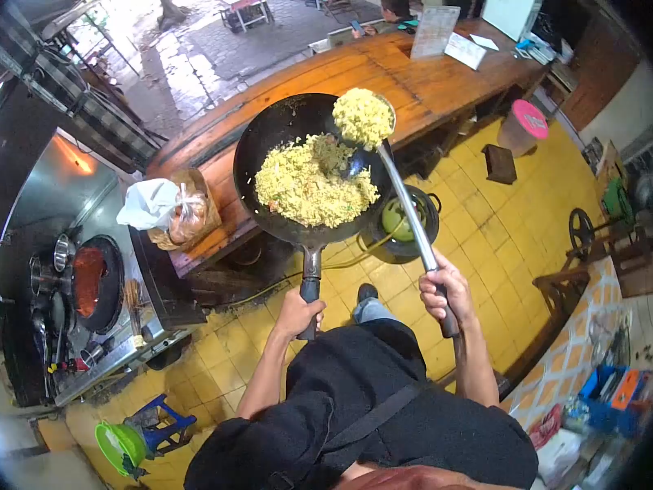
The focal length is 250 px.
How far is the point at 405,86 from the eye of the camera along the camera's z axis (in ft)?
2.491

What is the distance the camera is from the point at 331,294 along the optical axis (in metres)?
1.397

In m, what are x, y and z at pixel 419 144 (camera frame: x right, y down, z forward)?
(0.460, -0.486, 1.098)

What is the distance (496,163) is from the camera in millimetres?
1349

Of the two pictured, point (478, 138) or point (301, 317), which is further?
point (478, 138)

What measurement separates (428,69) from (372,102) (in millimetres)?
611

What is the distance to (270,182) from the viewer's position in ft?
1.856

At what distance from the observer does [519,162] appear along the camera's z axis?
1.290 m

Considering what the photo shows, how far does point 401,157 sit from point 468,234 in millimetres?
665

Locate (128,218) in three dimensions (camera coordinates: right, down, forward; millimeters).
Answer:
(-498, -66, 488)

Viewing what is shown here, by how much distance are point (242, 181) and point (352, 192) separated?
0.257 meters

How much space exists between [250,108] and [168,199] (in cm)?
44.4

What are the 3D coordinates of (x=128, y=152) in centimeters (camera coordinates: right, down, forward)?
(-73.6, -35.0, 67.5)

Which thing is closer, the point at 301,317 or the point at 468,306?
the point at 468,306

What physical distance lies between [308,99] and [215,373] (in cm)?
153.3

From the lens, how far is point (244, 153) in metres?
0.534

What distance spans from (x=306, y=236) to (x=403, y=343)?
12.61 inches

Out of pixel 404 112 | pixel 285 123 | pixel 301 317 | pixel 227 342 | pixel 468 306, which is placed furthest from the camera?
pixel 227 342

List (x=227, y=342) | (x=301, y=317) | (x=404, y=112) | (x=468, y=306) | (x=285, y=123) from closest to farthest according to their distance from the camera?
(x=468, y=306) → (x=301, y=317) → (x=285, y=123) → (x=404, y=112) → (x=227, y=342)

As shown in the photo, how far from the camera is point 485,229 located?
1.361 m

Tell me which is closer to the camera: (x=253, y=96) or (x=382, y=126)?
(x=382, y=126)

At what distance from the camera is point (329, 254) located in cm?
142.5

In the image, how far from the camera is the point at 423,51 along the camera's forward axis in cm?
74.7
